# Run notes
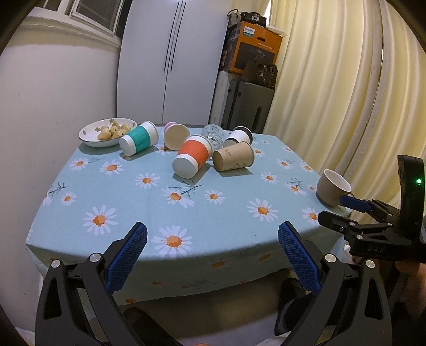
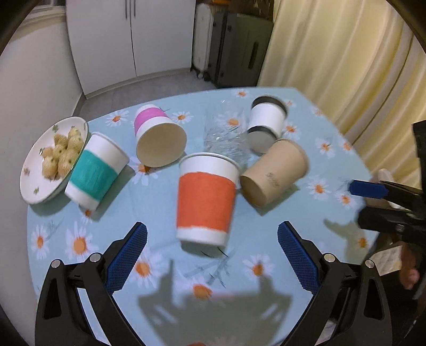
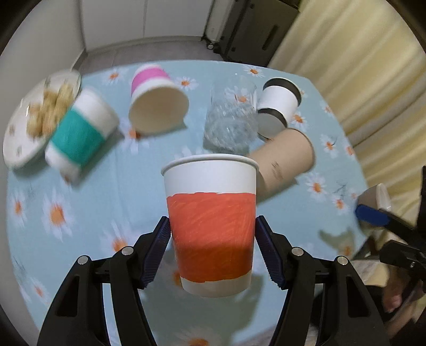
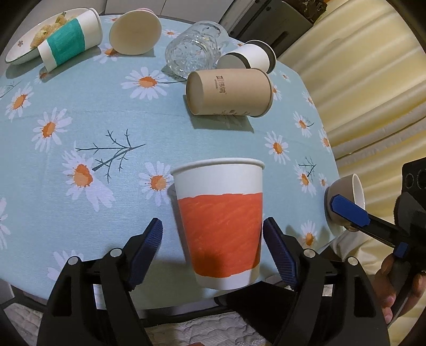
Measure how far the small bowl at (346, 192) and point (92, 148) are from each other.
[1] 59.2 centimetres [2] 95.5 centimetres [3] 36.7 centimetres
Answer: 3
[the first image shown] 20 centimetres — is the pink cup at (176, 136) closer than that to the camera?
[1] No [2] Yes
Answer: 1
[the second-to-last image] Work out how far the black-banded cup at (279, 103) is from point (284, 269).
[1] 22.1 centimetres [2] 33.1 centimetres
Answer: 1
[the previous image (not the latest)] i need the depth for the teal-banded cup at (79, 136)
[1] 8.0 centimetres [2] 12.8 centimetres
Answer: 2
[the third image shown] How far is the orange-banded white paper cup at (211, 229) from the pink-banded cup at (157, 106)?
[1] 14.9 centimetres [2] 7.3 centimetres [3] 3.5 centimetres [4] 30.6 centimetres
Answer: 1
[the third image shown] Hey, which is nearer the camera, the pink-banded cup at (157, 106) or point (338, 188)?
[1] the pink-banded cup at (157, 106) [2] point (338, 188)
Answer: 1
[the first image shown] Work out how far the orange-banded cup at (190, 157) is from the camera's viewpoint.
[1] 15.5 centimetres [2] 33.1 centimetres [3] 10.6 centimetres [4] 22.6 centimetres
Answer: 2
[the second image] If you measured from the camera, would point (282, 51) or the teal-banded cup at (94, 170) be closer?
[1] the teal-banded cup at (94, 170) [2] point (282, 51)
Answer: 1
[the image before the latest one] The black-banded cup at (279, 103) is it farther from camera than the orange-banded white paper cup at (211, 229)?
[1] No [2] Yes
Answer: 2
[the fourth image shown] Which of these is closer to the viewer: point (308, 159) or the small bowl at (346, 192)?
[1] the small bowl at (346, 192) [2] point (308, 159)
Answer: 1
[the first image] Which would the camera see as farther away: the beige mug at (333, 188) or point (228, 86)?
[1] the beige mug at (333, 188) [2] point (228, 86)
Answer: 2
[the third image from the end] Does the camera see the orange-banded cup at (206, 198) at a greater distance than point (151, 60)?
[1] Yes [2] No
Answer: 2
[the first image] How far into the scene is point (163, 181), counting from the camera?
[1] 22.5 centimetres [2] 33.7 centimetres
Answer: 2
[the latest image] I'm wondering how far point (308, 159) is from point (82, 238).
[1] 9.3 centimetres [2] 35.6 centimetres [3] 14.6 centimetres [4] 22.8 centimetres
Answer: 2
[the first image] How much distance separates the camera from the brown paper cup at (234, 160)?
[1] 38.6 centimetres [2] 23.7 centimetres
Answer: 1
